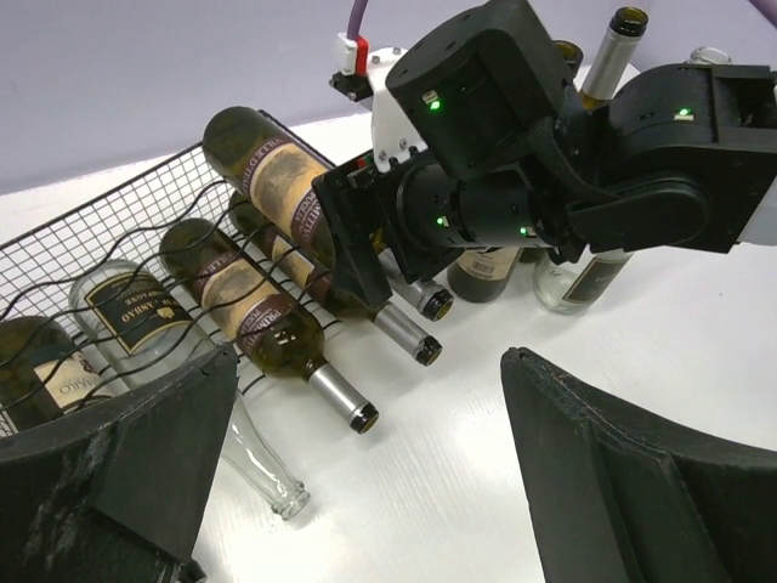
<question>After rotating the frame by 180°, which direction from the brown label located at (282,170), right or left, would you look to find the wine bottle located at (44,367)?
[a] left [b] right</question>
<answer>[b]</answer>
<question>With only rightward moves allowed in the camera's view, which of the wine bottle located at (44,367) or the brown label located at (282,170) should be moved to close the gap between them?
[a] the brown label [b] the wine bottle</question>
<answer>[b]</answer>
